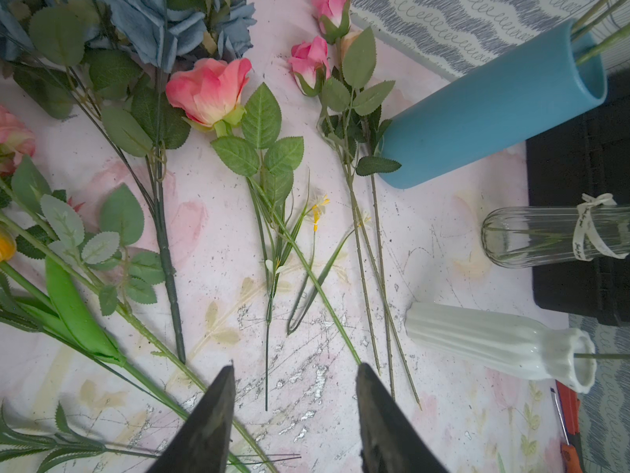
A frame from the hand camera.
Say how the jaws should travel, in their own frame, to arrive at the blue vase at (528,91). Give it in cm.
Right: 19.9 cm, then up: 8.5 cm, then forward: 19.0 cm.

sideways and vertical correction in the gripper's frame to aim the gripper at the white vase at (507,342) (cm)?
Right: 21.4 cm, then down: 12.7 cm.

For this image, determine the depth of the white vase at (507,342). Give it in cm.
Roughly 26.7 cm.

